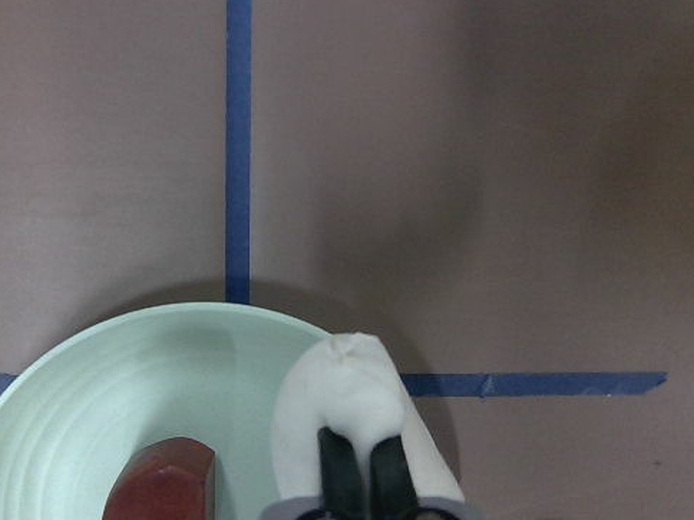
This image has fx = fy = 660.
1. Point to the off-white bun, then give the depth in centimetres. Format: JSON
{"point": [346, 378], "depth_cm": 17.2}
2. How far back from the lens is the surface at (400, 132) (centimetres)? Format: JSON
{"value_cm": 27.3}
